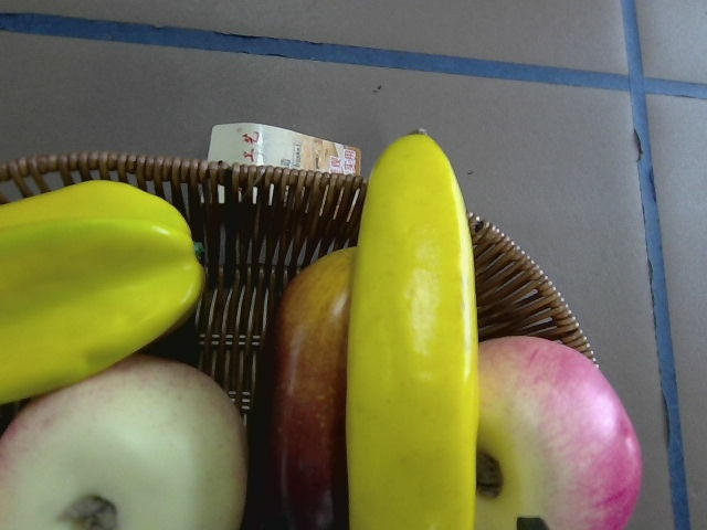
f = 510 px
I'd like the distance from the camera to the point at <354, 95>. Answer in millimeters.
258
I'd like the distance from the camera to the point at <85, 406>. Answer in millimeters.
147
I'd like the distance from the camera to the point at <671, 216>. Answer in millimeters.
292
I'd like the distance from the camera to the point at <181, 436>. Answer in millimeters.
150
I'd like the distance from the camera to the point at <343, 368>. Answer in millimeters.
169
